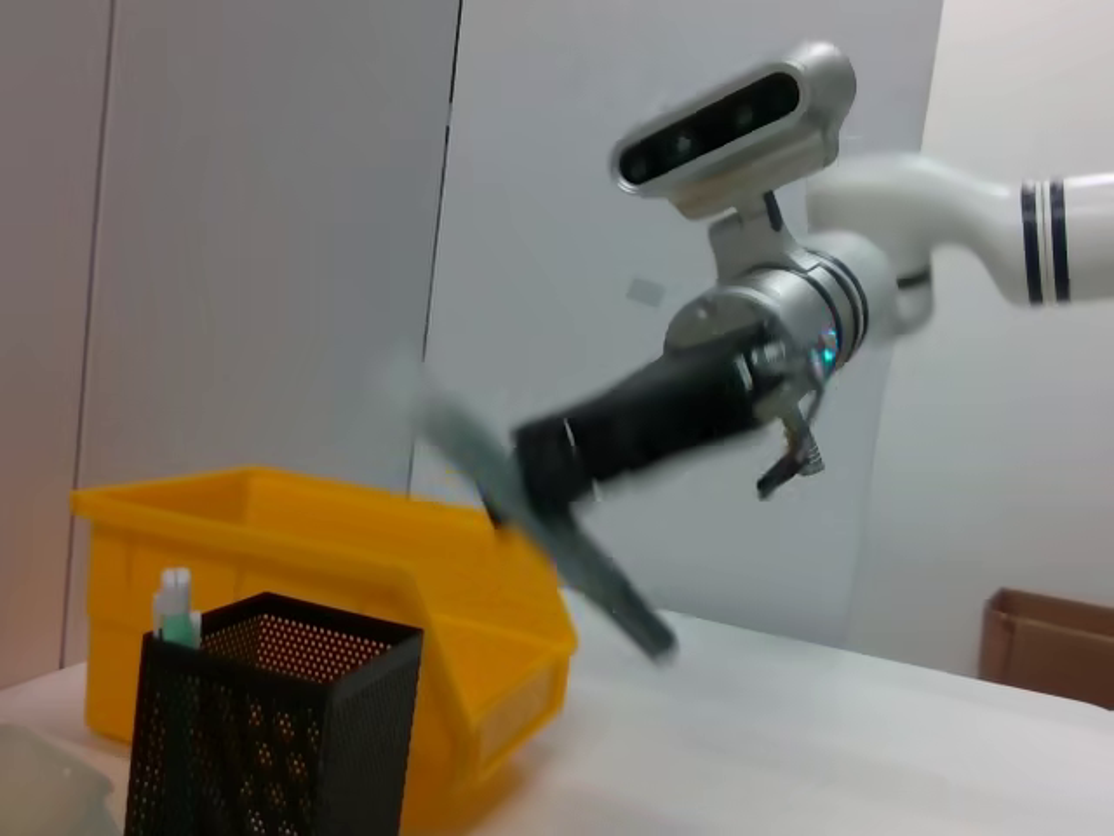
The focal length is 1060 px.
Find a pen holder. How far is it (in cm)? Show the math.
Location: (281, 721)
Endpoints: (135, 709), (411, 732)
Apparent size = √((411 − 135)² + (732 − 709)²) = 277 px
Physical size ≈ 9.6 cm
Distance = focal length × physical size ÷ apparent size = 1060 × 9.6 ÷ 277 = 36.7 cm
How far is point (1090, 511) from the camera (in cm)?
251.1
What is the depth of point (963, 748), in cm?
64.7
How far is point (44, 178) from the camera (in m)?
0.546
